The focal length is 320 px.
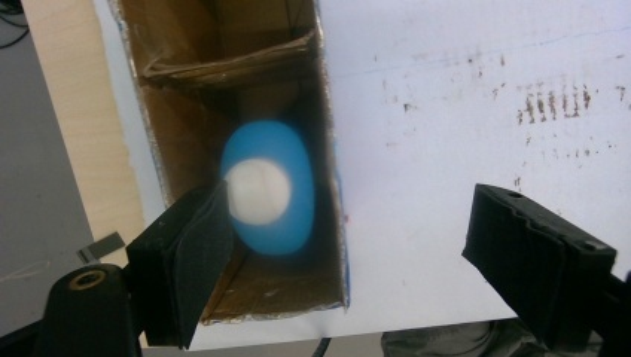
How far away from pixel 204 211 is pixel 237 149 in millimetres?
99

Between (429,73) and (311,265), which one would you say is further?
(429,73)

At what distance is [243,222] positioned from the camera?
160 mm

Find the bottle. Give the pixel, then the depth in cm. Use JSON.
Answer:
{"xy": [268, 185], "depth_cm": 15.1}

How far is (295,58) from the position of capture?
0.633 ft

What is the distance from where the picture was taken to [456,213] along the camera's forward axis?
1.139ft

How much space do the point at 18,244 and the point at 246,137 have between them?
1.243 m

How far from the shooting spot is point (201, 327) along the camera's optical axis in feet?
1.272

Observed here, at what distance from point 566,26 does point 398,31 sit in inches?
6.33

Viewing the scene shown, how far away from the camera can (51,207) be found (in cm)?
97.8

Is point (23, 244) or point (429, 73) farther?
point (23, 244)

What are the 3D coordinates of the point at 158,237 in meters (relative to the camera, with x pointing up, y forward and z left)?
(-0.013, 0.068, 0.033)

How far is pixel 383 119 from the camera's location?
0.331 m

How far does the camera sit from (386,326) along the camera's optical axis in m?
0.378

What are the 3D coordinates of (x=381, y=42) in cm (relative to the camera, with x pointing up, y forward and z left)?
(13.4, 31.7, -6.7)

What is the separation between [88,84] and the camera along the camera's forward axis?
1.128 feet

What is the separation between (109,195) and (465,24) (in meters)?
0.423

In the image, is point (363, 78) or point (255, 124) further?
point (363, 78)
